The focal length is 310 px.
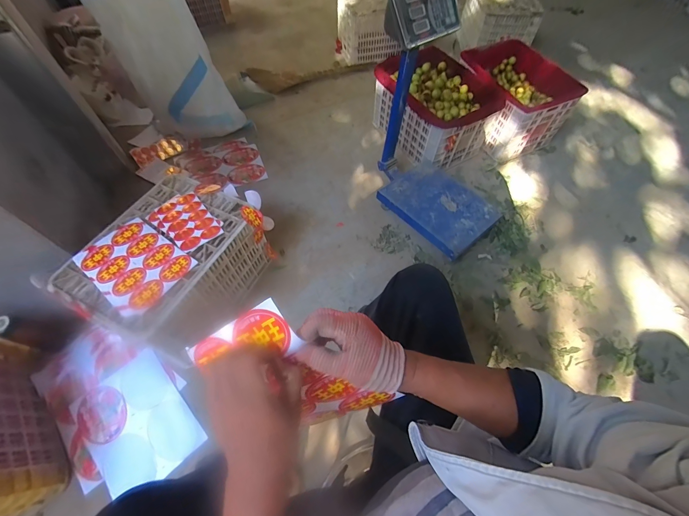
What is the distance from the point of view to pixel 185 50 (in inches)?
47.74

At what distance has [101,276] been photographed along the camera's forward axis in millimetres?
785

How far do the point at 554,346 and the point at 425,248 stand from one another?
20.81 inches

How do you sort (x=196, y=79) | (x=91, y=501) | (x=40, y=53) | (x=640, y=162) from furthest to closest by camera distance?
1. (x=640, y=162)
2. (x=196, y=79)
3. (x=40, y=53)
4. (x=91, y=501)

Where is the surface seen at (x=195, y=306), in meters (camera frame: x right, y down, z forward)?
(-0.409, 0.133, 0.847)

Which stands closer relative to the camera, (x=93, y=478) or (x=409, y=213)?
(x=93, y=478)

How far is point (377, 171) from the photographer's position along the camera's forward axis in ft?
4.57

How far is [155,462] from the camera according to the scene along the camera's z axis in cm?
81.4

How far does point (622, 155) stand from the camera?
1551 millimetres

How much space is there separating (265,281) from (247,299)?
0.296 feet

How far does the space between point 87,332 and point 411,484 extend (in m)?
1.12

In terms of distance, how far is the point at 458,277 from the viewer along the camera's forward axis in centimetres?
112.4

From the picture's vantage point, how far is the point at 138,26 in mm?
1095

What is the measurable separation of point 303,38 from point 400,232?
5.538ft

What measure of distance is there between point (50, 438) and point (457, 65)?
197.8cm

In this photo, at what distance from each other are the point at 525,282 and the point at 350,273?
0.64 meters

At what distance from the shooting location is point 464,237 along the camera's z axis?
1101 millimetres

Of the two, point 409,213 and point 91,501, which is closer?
point 91,501

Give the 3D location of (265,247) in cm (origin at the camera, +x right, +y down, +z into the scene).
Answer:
(-28.3, -3.8, 110.2)

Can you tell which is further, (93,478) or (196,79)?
(196,79)

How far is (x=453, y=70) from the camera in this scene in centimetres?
140.5

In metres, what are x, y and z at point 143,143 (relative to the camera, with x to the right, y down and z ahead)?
(-0.960, -0.546, 1.476)

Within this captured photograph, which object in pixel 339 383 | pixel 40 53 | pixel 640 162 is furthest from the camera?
pixel 640 162
